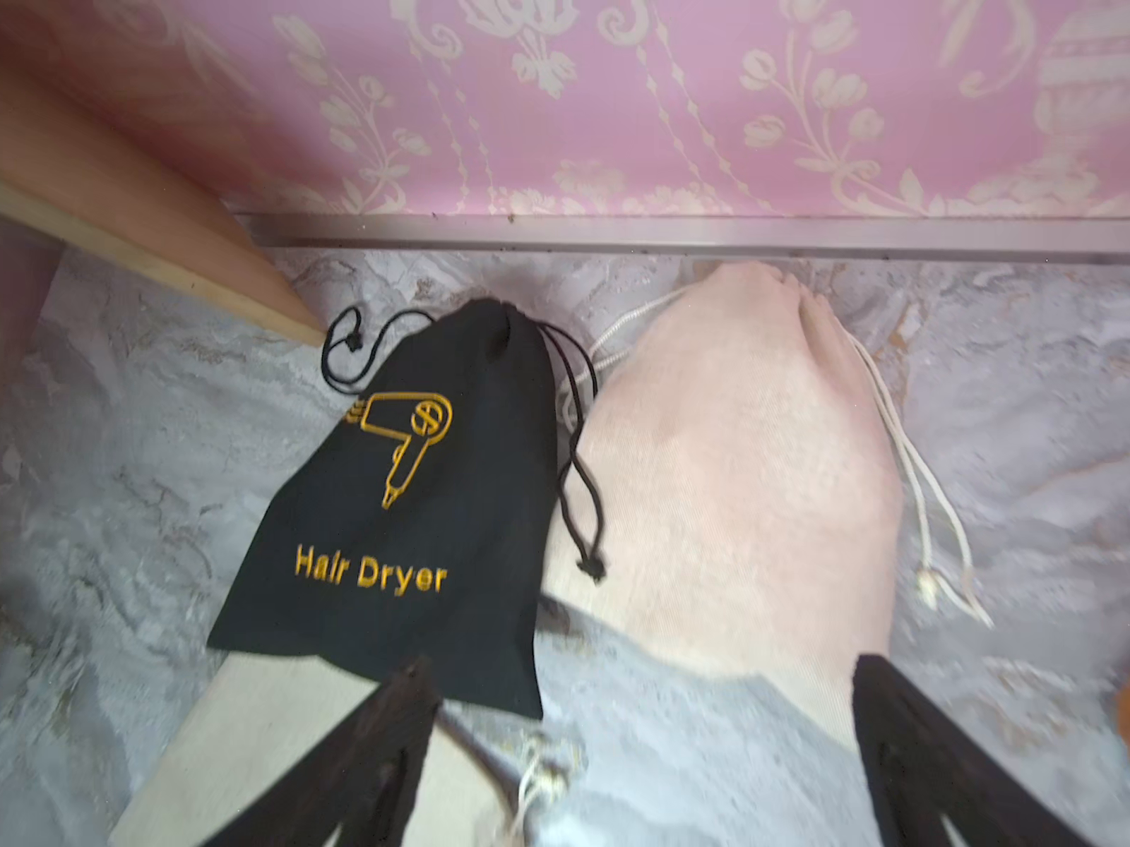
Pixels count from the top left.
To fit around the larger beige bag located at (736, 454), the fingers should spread seventeen centimetres.
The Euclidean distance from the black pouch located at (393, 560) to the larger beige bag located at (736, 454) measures nineteen centimetres.
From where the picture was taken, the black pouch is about twenty-six centimetres away.
